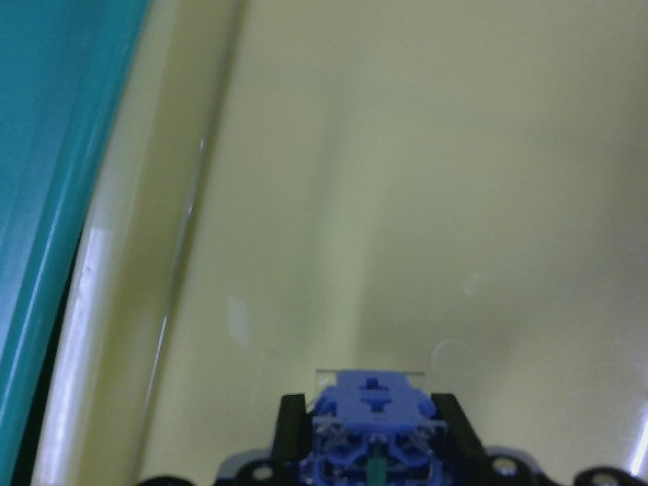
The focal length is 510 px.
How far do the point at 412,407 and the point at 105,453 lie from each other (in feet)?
0.360

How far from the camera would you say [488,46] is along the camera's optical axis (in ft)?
0.603

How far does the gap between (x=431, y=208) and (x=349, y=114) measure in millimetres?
46

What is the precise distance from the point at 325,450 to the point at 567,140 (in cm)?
14.0

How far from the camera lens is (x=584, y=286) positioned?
193 millimetres

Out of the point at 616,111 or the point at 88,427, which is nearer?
the point at 88,427

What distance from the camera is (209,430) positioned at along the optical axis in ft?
0.636

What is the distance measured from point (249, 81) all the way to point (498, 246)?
0.359 ft

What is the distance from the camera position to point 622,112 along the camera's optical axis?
187 millimetres

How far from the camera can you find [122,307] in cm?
16.6

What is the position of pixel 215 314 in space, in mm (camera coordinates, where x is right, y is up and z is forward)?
(-40, -26, 190)

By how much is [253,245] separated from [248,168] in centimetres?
2.8

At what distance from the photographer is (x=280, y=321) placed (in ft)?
0.625

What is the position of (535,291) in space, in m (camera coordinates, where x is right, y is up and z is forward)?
(0.080, -0.018, 0.193)

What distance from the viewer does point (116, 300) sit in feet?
0.537

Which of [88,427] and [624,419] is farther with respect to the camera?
[624,419]

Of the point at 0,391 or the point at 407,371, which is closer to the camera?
the point at 0,391

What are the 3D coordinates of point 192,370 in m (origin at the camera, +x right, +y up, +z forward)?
(-0.049, -0.048, 0.191)

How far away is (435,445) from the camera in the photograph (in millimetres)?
134

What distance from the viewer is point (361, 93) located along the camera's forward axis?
7.25 inches

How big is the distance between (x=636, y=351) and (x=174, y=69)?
0.648 ft
